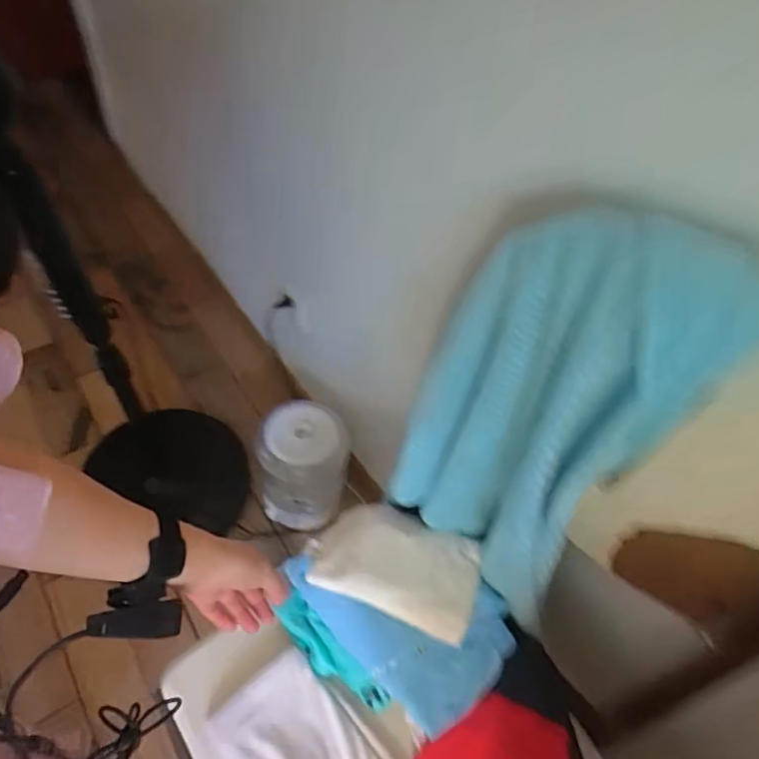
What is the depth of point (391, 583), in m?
0.753
